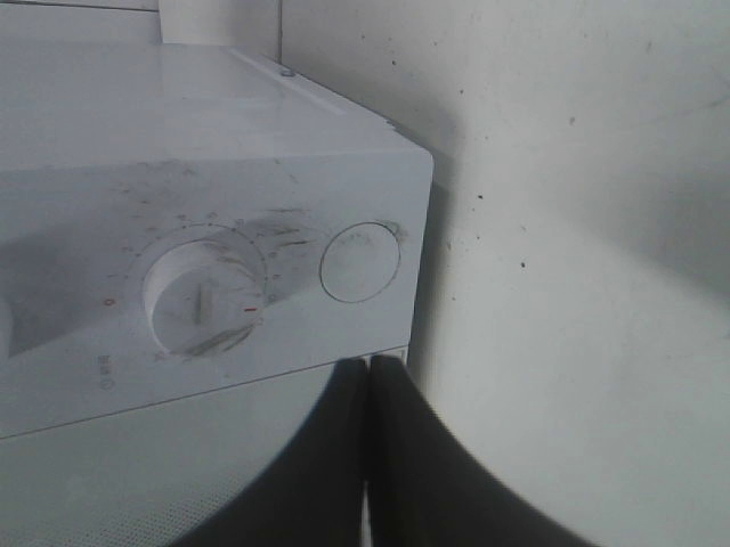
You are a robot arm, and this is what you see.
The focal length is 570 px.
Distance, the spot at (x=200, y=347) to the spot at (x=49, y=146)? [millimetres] 79mm
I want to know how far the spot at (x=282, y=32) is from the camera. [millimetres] 424mm
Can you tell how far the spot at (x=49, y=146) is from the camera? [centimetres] 18.0cm
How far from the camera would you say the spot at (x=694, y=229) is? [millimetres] 148mm
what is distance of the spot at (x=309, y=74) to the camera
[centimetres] 38.3cm
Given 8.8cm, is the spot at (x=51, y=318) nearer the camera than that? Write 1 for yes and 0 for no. 0
